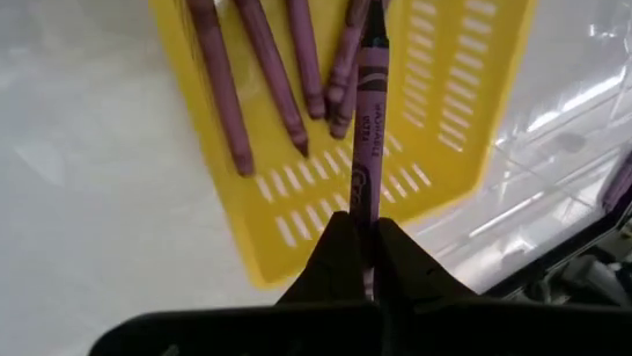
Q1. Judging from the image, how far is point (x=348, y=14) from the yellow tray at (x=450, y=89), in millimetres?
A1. That's roughly 57 millimetres.

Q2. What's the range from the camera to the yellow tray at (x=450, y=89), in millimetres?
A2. That's 168 millimetres.

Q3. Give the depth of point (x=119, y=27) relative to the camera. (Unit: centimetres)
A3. Roughly 12.7 centimetres from the viewpoint.

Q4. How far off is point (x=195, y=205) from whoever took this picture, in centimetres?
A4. 18.7 centimetres or so.

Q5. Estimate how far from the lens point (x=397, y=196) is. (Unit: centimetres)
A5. Point (x=397, y=196) sits about 18.3 centimetres away.

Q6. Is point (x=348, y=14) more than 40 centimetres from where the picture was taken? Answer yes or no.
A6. No

